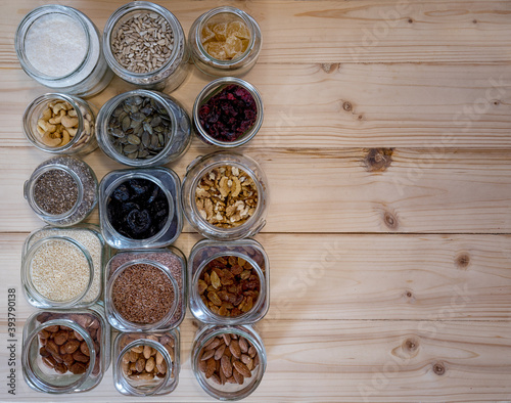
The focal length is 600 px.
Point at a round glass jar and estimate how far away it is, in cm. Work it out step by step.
Pixel: (59, 52)
Endpoints: (25, 16), (103, 88)
Size in the image = √((103 − 25)² + (88 − 16)²) = 106 px
Actual size ≈ 12.5 cm
Depth = focal length × actual size ÷ size in the image = 600 × 12.5 ÷ 106 = 70.8 cm
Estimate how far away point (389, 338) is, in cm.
77.7
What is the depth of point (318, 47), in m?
0.77
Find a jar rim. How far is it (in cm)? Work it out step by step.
Pixel: (211, 93)
Endpoints: (210, 83), (248, 140)
Size in the image = √((248 − 210)² + (140 − 83)²) = 69 px
Actual size ≈ 8.1 cm
Depth = focal length × actual size ÷ size in the image = 600 × 8.1 ÷ 69 = 70.4 cm
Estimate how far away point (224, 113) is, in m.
0.70
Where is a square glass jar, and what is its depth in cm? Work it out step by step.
Pixel: (229, 282)
Endpoints: (219, 241), (238, 323)
Size in the image = √((238 − 219)² + (323 − 241)²) = 84 px
Actual size ≈ 9.7 cm
Depth = focal length × actual size ÷ size in the image = 600 × 9.7 ÷ 84 = 69.3 cm
